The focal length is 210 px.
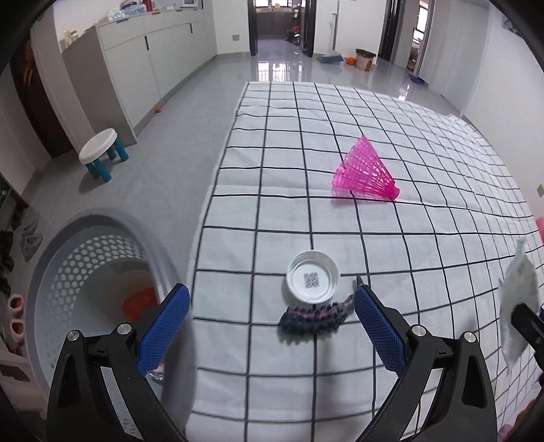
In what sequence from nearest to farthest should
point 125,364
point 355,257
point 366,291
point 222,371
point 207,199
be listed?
point 125,364
point 366,291
point 222,371
point 355,257
point 207,199

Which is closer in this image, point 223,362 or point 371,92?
point 223,362

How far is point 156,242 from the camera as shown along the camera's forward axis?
0.153 metres

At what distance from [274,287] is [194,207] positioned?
684 millimetres

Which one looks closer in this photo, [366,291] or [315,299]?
[366,291]

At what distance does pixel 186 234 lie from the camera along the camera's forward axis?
69.2cm

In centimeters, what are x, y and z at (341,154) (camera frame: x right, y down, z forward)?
(8.5, -9.0, 23.4)

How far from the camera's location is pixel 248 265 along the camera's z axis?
0.529ft

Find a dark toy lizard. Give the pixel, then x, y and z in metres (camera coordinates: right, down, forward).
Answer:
[315, 317], at (0.029, 0.061, 0.131)

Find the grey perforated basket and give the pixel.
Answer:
(84, 266)

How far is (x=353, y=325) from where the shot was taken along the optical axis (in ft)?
0.445

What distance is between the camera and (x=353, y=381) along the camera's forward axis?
0.112m

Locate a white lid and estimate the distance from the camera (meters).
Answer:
(312, 281), 0.155 meters

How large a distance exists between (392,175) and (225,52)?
302.7 cm

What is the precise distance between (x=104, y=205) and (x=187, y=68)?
60.58 inches

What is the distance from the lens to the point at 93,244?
0.193m

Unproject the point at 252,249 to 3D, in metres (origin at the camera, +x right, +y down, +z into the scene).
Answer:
(-0.017, 0.018, 0.168)

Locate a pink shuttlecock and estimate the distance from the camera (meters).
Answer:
(368, 171), 0.179 meters

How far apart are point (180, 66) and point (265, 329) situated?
203.1cm

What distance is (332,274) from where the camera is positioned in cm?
15.6

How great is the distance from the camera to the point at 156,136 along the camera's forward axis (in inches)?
40.73
